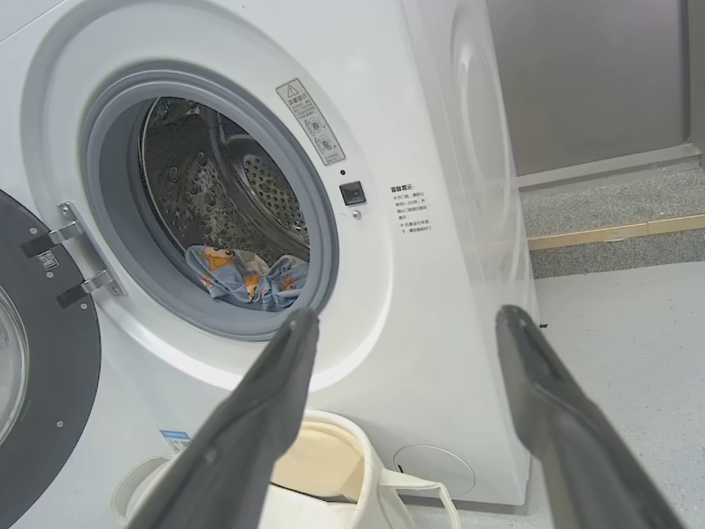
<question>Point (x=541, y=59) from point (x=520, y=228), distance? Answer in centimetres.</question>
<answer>67.3 centimetres.</answer>
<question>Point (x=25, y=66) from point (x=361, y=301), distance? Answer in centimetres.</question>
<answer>44.1 centimetres.</answer>
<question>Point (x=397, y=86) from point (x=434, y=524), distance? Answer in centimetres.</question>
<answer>56.8 centimetres.</answer>
